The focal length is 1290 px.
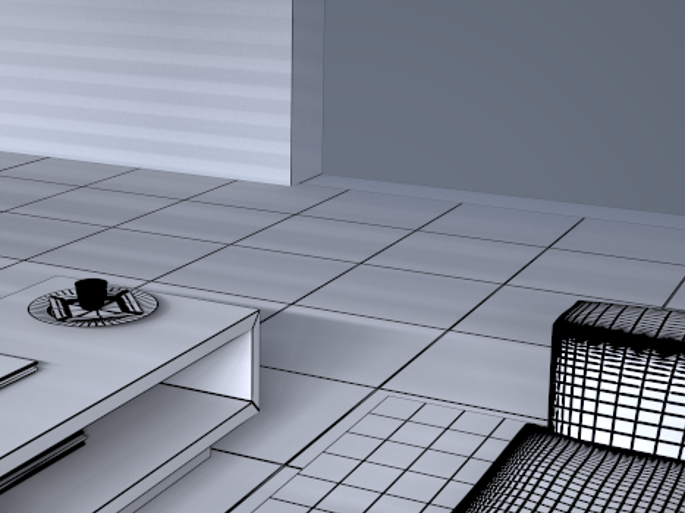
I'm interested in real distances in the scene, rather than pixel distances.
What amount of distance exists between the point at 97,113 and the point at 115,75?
0.25 meters

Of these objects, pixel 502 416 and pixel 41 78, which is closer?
pixel 502 416

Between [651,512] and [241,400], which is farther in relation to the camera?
[241,400]

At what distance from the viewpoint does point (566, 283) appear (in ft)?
16.5

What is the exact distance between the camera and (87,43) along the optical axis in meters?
6.91

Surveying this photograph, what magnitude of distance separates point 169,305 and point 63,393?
64 cm

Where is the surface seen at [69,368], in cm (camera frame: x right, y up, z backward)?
(-62, -25, -296)

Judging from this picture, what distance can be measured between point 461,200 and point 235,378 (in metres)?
3.11

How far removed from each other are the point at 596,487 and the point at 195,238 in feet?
10.5

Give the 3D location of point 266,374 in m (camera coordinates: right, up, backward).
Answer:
(-0.24, -0.36, -4.03)

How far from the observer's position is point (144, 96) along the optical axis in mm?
6835

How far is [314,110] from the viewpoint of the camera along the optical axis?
6717mm

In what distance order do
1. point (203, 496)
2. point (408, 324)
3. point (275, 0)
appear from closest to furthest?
point (203, 496) → point (408, 324) → point (275, 0)

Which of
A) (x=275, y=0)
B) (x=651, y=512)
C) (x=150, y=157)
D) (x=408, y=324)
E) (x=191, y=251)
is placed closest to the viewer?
(x=651, y=512)

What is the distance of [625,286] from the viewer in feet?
16.4

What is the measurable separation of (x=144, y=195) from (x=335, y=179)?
104 cm

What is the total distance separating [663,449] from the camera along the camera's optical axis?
2.78 meters

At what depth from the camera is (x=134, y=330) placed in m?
3.22

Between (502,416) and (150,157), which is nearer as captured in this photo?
(502,416)

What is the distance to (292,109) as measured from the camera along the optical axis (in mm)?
6484

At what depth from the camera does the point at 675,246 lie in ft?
18.3

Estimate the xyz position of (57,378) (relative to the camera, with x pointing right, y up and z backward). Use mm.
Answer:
(-631, -268, -2897)

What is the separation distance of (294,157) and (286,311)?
206cm
